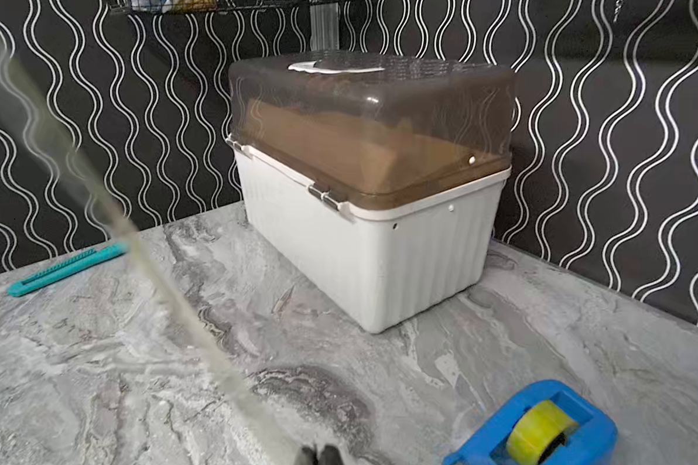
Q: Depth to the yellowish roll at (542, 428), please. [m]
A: Its depth is about 0.23 m.
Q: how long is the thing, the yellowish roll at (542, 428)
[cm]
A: 4 cm or so.
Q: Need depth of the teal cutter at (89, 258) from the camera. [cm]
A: Its depth is about 54 cm.
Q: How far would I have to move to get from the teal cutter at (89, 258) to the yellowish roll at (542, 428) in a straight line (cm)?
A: Close to 55 cm.
